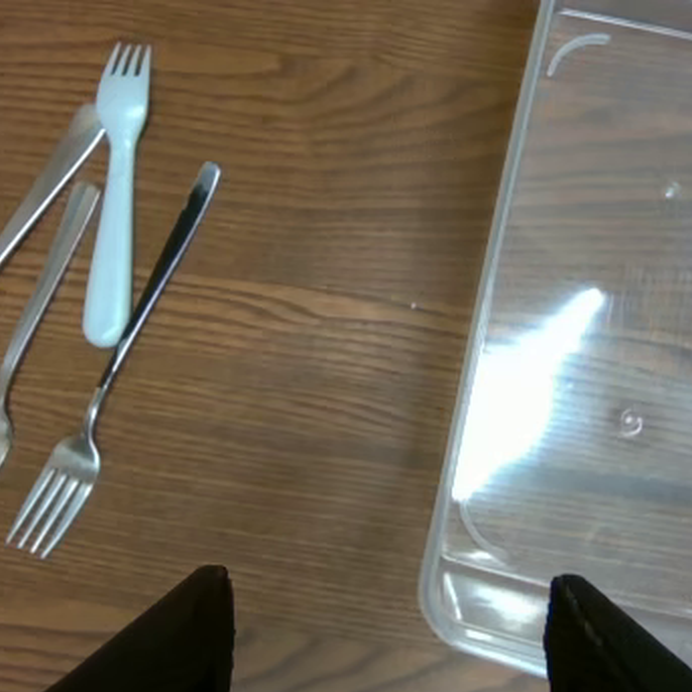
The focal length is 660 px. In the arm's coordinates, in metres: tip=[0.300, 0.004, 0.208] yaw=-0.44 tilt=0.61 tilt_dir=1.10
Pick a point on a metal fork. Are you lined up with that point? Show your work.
Metal fork: at (71, 473)
Where the gripper would land if it went straight down: (379, 504)
Gap right in the image ~ -0.146 m
Gap up in the image ~ 0.012 m
Image right, in the arm's axes = (cos(yaw), sin(yaw)) = (cos(-0.44), sin(-0.44)) = (0.905, -0.426)
Image up, in the arm's axes = (-sin(yaw), cos(yaw)) = (0.426, 0.905)
Move = gap right * image right + gap up * image up = -0.146 * (0.905, -0.426) + 0.012 * (0.426, 0.905) = (-0.127, 0.073) m
New position = tip + move = (0.300, 0.004) + (-0.127, 0.073) = (0.173, 0.077) m
Distance to move = sqrt((-0.127)**2 + 0.073**2) = 0.146 m
Lined up (within 0.02 m)? 0.146 >= 0.02, so no
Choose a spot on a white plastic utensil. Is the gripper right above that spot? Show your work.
White plastic utensil: at (124, 81)
Where the gripper would land if it went straight down: (379, 504)
Gap right in the image ~ -0.132 m
Gap up in the image ~ 0.207 m
Image right, in the arm's axes = (cos(yaw), sin(yaw)) = (cos(-0.44), sin(-0.44)) = (0.905, -0.426)
Image up, in the arm's axes = (-sin(yaw), cos(yaw)) = (0.426, 0.905)
Move = gap right * image right + gap up * image up = -0.132 * (0.905, -0.426) + 0.207 * (0.426, 0.905) = (-0.031, 0.244) m
New position = tip + move = (0.300, 0.004) + (-0.031, 0.244) = (0.269, 0.248) m
Distance to move = sqrt((-0.031)**2 + 0.244**2) = 0.246 m
Lined up (within 0.02 m)? 0.246 >= 0.02, so no
